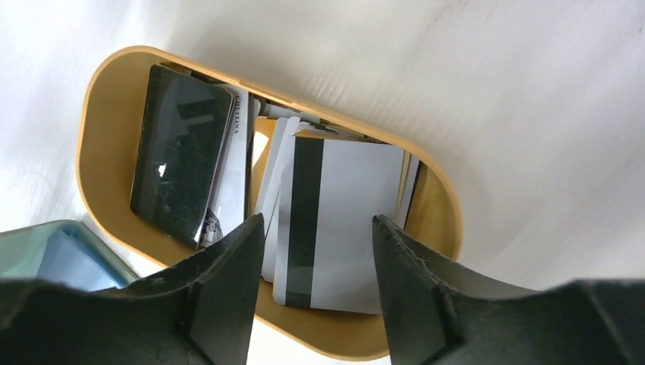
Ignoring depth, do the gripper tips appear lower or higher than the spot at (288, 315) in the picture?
higher
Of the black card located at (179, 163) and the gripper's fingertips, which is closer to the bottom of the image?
the gripper's fingertips
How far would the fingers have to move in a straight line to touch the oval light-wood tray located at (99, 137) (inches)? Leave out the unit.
4.9
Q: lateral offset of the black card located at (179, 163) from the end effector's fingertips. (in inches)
2.8 to the left
